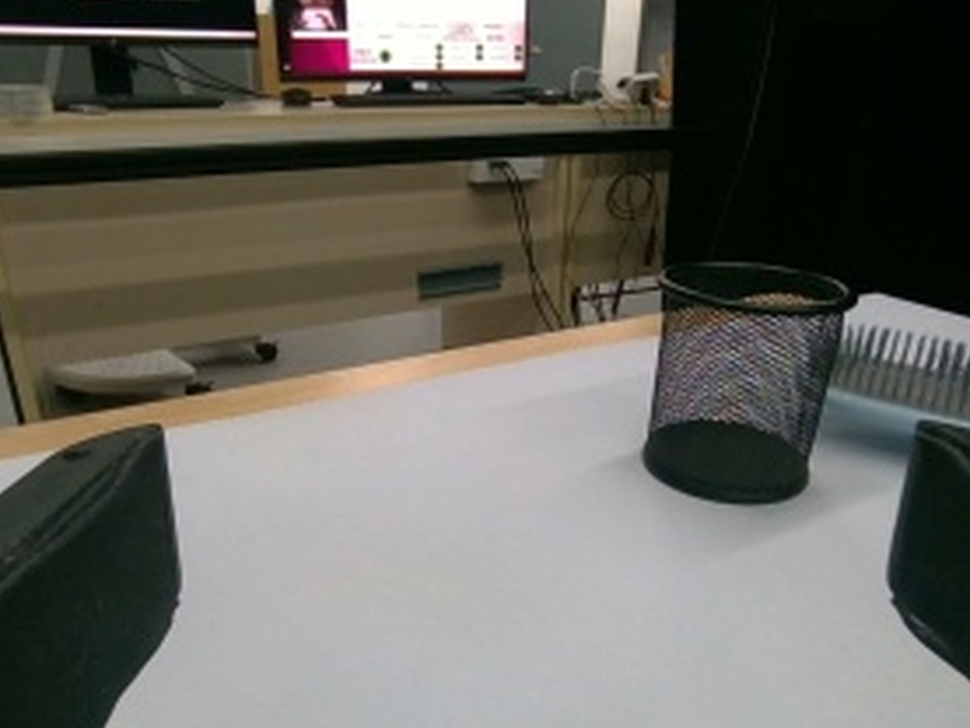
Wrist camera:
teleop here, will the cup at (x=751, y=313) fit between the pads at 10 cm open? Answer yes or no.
Yes
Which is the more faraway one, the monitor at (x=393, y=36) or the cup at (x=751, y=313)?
monitor
